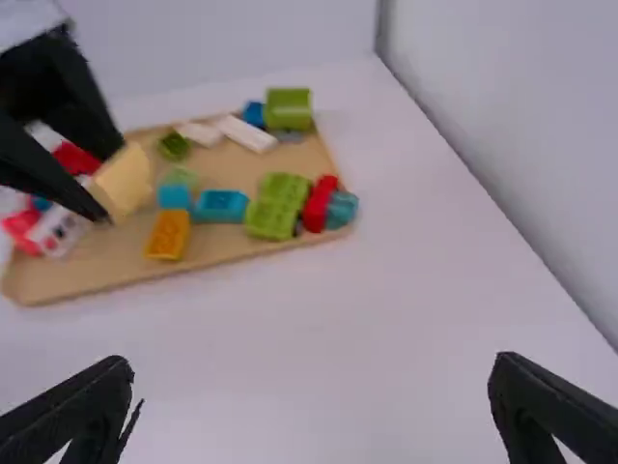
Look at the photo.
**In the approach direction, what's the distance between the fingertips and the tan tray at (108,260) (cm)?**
28.4 cm

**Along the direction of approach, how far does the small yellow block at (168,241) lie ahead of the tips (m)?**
0.283 m

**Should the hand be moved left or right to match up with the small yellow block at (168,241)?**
left

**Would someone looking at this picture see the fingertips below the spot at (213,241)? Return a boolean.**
true

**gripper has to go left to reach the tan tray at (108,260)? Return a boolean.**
true

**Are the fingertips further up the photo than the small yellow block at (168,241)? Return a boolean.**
false

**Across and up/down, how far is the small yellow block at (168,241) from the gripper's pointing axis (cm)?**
15.0 cm left; 10.5 cm down

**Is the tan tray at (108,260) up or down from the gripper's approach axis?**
down

